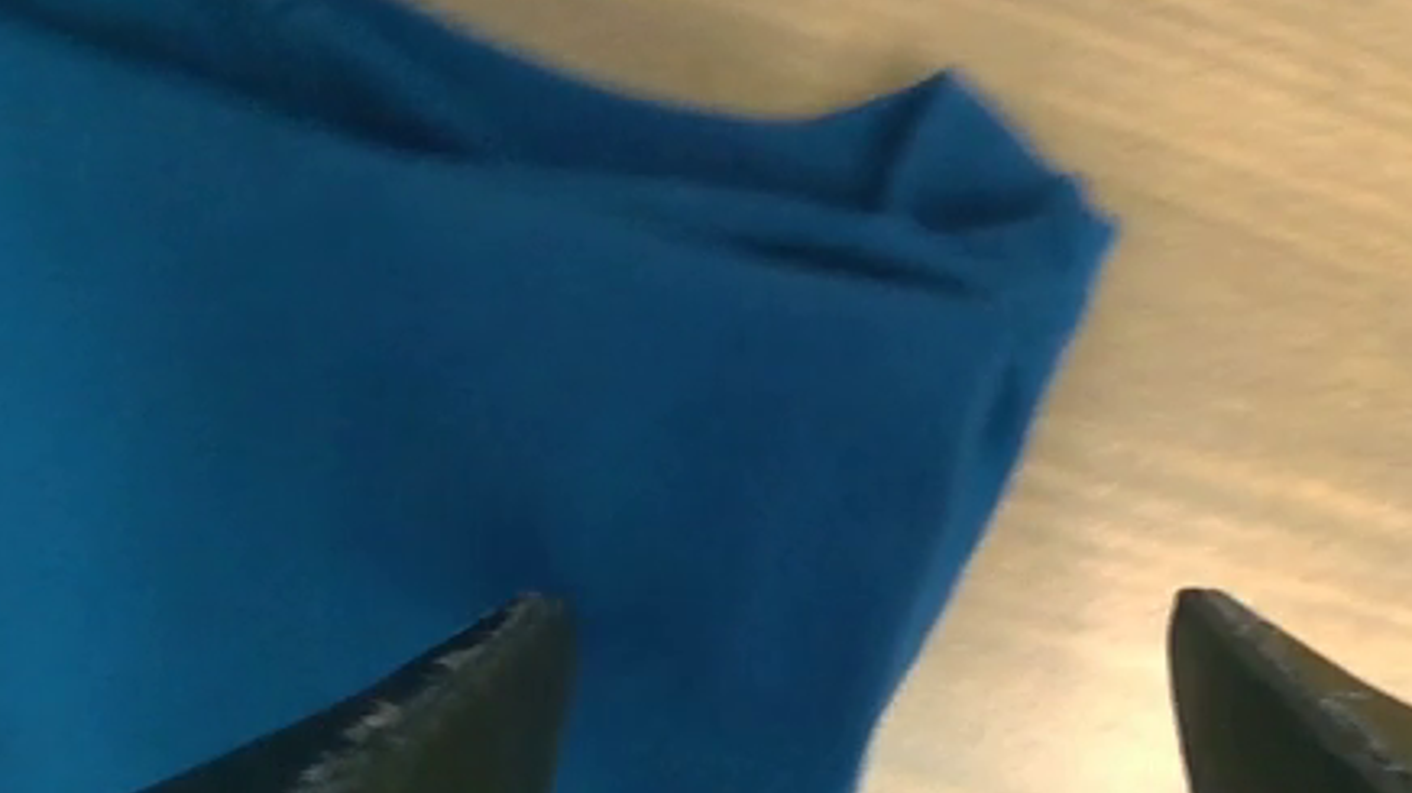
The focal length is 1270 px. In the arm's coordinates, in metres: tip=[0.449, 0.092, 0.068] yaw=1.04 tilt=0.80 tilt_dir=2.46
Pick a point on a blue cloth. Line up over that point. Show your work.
Blue cloth: pixel (289, 325)
Going straight down, the gripper lands at: (822, 552)
Offset right in the picture ≈ -0.074 m
Offset up in the picture ≈ 0.033 m
Picture right, in the arm's axes = (cos(yaw), sin(yaw)) = (cos(1.04), sin(1.04)) = (0.506, 0.862)
Picture up, in the arm's axes = (-sin(yaw), cos(yaw)) = (-0.862, 0.506)
Move = offset right × picture right + offset up × picture up = -0.074 × (0.506, 0.862) + 0.033 × (-0.862, 0.506) = (-0.066, -0.047) m
Goal = tip + move = (0.449, 0.092) + (-0.066, -0.047) = (0.383, 0.045) m
Distance to move = √((-0.066)² + (-0.047)²) = 0.081 m
Already lined up (within 0.02 m)? 0.081 ≥ 0.02, so no
